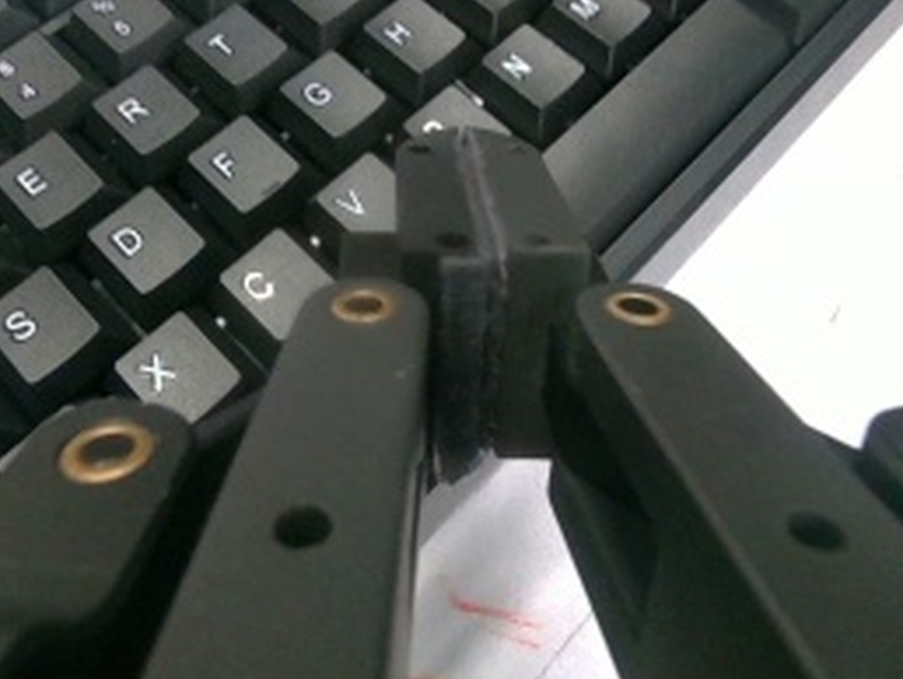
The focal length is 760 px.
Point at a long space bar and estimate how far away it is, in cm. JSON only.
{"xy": [645, 131], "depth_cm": 12.5}
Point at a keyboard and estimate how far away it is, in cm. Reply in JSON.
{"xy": [22, 204], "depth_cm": 11.4}
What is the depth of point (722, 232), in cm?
13.7
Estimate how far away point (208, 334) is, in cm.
10.8
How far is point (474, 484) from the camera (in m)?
0.117
